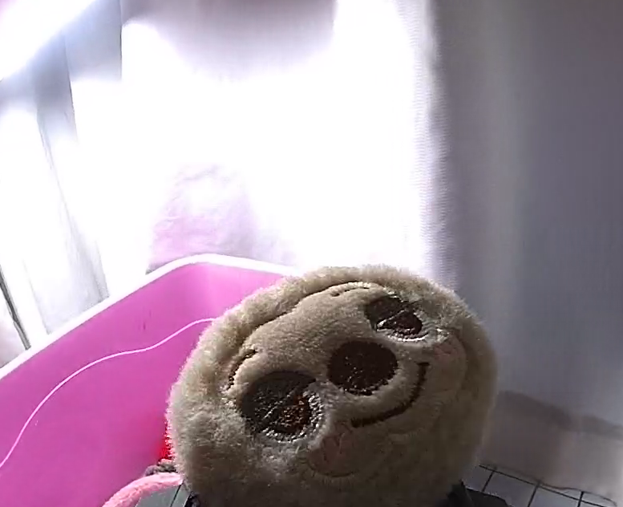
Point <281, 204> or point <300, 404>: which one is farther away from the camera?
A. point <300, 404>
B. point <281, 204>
B.
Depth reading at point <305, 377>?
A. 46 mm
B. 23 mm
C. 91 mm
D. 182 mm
C.
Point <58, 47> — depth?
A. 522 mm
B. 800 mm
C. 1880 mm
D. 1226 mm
A.
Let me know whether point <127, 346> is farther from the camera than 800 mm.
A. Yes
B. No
B.
